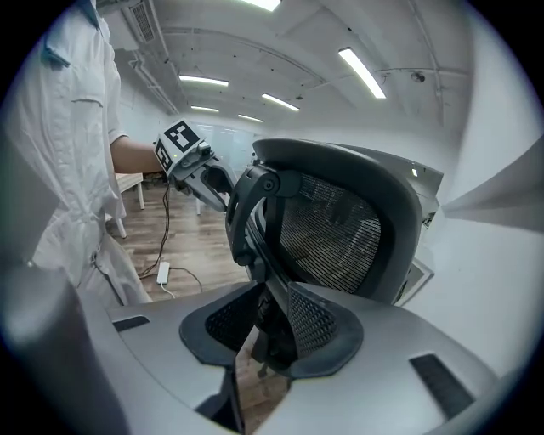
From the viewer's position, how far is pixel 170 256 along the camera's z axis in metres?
1.113

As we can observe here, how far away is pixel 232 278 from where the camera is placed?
111.4 centimetres

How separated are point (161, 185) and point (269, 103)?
4.872 meters

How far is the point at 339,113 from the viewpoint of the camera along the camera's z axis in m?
3.054

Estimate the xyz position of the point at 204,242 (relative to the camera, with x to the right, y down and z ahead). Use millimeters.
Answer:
(-831, 320, 1440)

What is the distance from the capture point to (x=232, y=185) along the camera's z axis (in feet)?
0.883

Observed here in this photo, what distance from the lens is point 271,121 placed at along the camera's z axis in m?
4.795

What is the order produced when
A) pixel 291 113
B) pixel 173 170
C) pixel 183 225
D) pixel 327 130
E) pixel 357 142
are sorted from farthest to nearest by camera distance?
1. pixel 291 113
2. pixel 327 130
3. pixel 357 142
4. pixel 183 225
5. pixel 173 170

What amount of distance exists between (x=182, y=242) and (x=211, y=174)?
148.1 centimetres

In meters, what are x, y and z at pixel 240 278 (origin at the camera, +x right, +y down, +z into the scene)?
(-0.310, 0.591, 1.135)

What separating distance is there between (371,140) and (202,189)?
409.8 cm

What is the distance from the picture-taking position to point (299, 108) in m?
3.972

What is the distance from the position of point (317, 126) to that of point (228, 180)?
4914mm

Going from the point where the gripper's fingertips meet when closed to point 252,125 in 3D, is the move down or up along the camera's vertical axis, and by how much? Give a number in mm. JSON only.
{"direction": "up", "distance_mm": 4018}

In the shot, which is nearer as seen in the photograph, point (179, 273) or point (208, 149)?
point (208, 149)

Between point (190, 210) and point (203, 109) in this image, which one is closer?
point (190, 210)

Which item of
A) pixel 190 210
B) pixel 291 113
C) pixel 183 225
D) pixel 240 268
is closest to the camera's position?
pixel 240 268

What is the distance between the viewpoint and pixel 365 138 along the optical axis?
2696mm

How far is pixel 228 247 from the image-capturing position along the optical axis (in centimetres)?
146.9

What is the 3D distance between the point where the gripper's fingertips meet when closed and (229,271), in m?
1.246

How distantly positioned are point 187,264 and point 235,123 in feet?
19.183

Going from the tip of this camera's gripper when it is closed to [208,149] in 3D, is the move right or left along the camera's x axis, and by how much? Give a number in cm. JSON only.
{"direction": "left", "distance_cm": 12.8}

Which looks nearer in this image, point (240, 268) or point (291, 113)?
point (240, 268)

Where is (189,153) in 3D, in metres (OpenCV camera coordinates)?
(-0.167, -0.126, 0.215)

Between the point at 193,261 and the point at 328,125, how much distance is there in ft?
16.061

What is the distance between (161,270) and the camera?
2.948 feet

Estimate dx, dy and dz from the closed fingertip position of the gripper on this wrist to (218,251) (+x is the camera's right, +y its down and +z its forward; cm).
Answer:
(-60.7, 35.4, 126.7)
